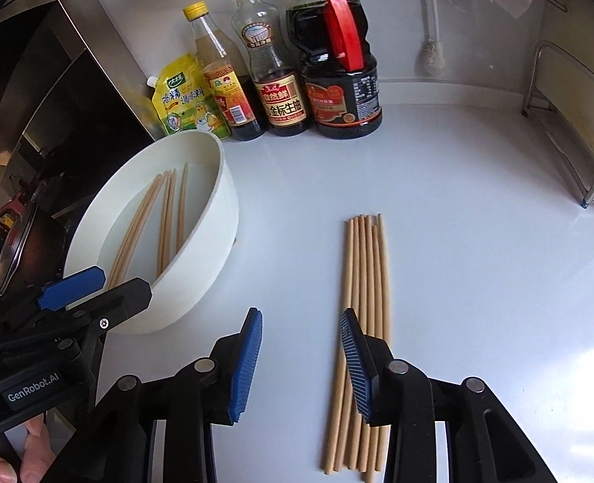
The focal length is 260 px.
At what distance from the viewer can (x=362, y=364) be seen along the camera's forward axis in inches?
3.05

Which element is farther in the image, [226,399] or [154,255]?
[154,255]

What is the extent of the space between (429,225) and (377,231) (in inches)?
2.23

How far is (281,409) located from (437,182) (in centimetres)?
28.5

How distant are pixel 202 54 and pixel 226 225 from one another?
0.256 meters

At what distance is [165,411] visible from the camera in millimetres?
62

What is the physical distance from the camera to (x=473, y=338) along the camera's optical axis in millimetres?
174

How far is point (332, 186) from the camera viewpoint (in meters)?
0.301

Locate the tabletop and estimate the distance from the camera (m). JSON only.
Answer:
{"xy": [489, 265], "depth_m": 0.201}

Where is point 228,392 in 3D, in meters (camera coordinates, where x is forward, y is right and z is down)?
(0.067, -0.021, 0.045)

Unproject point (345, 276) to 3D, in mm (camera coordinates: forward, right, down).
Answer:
(234, 45, 32)

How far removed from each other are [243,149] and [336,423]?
38.7cm

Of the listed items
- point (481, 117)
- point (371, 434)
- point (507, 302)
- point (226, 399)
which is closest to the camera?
point (226, 399)

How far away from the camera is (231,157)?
1.284ft

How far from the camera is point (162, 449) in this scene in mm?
180

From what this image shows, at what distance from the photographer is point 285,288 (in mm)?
248

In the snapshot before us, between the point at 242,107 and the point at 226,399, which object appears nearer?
the point at 226,399

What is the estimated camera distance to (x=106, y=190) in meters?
0.343
